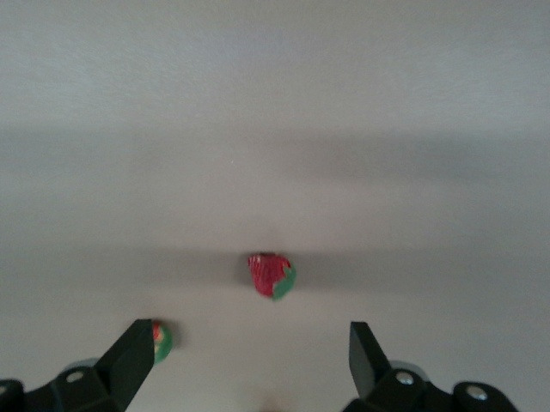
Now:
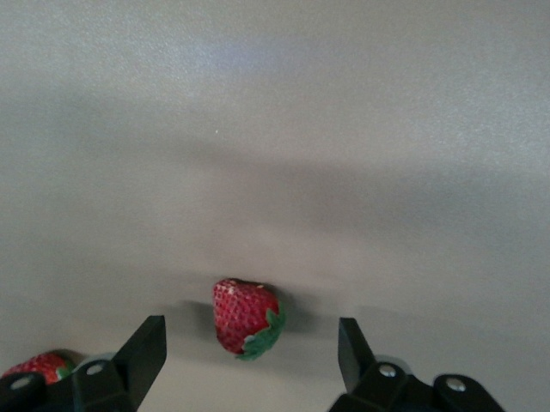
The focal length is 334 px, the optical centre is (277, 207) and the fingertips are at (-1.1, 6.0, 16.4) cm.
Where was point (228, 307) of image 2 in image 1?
[259, 270]
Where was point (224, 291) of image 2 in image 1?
[254, 261]
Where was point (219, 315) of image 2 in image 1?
[254, 275]
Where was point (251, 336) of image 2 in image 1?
[277, 285]
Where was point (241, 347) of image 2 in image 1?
[271, 292]
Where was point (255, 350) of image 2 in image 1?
[281, 293]
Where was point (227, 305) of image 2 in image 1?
[258, 269]
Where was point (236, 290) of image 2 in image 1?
[263, 259]
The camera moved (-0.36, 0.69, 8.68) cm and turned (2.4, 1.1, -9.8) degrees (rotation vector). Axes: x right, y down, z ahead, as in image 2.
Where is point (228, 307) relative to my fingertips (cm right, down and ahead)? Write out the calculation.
Match in image 1: (259, 270)
Lens distortion: small
Corrected for the turn = (259, 270) rotated by (-2.4, -1.1, 9.8) degrees = (241, 280)
Parallax in y = 280 - 307 = -27 px
Pixels from centre = 280 - 207 = 73 px
Depth = (focal length * move down - pixels from centre * move ahead) / parallax = (334 * 0.69 - 73 * 8.68) / (-27) = (230.46 - 633.64) / (-27) = -403.18 / (-27) = 14.9 cm
Right of the camera = (x - centre x) * depth / focal length = (228 - 277) * 14.9 / 334 = -2.2 cm
Down from the camera = (y - centre y) * depth / focal length = (307 - 207) * 14.9 / 334 = 4.5 cm
Offset = (right, down, depth) - fingertips = (-2.2, 4.5, 14.9) - (-1.1, 6.0, 16.4) = (-1.1, -1.5, -1.5) cm
Would the fingertips close on that exact spot? maybe
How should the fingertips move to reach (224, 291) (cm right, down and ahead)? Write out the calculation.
Match in image 1: (254, 261)
Lens distortion: small
Corrected for the turn = (254, 261) rotated by (-2.4, -1.1, 9.8) degrees = (237, 270)
Parallax in y = 270 - 291 = -21 px
Pixels from centre = 270 - 207 = 63 px
Depth = (focal length * move down - pixels from centre * move ahead) / parallax = (334 * 0.69 - 63 * 8.68) / (-21) = (230.46 - 546.84) / (-21) = -316.38 / (-21) = 15.1 cm
Right of the camera = (x - centre x) * depth / focal length = (224 - 277) * 15.1 / 334 = -2.4 cm
Down from the camera = (y - centre y) * depth / focal length = (291 - 207) * 15.1 / 334 = 3.8 cm
Offset = (right, down, depth) - fingertips = (-2.4, 3.8, 15.1) - (-1.1, 6.0, 16.4) = (-1.3, -2.2, -1.3) cm
Would the fingertips close on that exact spot? no
